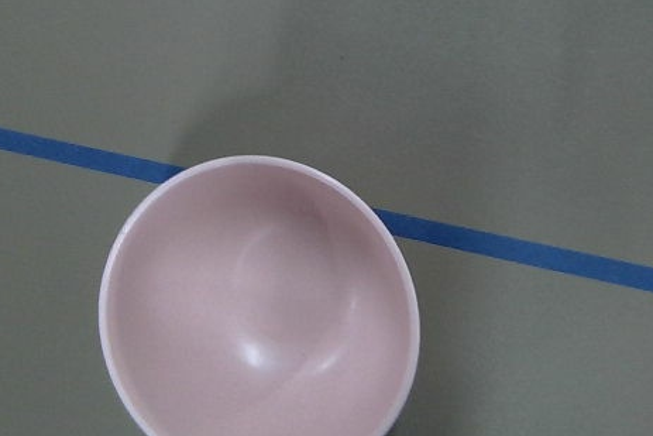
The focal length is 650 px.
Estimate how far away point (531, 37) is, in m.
0.282
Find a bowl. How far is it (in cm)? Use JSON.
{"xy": [260, 312], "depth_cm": 29.4}
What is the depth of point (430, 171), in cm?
28.8
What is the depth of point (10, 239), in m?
0.317
